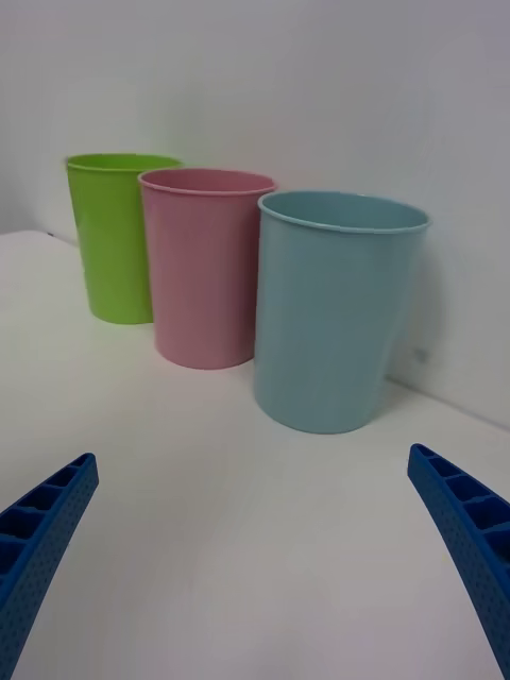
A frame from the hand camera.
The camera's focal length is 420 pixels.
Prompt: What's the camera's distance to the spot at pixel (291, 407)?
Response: Approx. 44.2 cm.

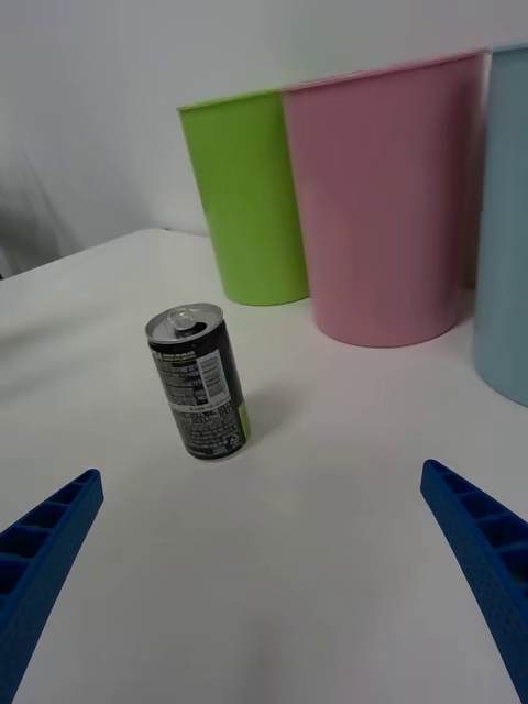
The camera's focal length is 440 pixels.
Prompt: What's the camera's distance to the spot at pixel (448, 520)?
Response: Approx. 12.4 cm.

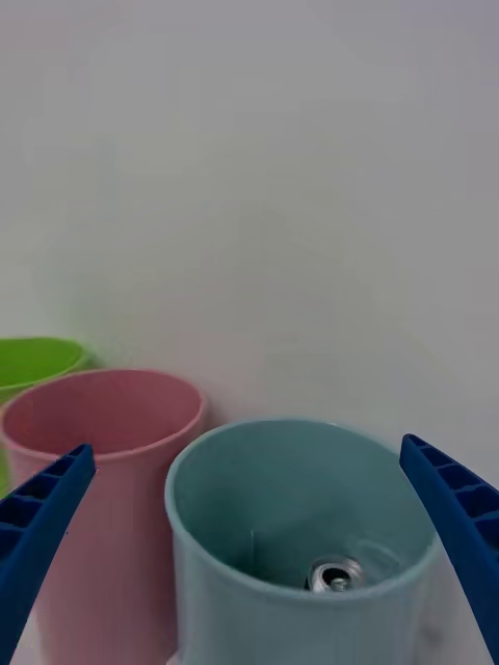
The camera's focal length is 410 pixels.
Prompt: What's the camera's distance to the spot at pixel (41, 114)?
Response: Approx. 45.2 cm.

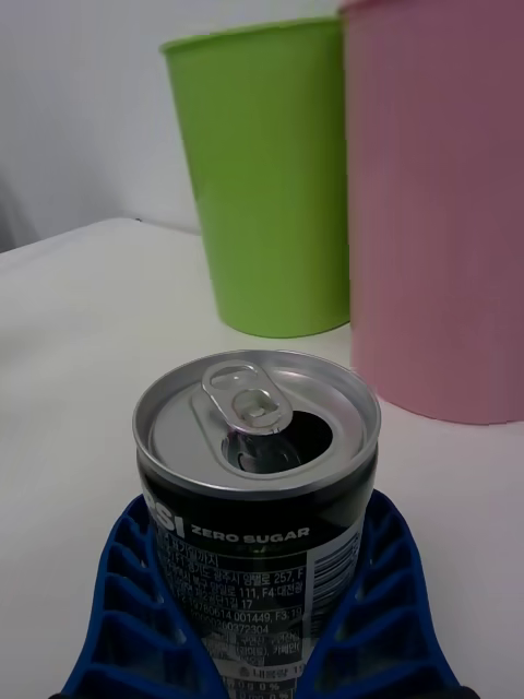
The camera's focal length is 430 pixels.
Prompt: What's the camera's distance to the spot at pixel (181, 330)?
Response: Approx. 41.8 cm.

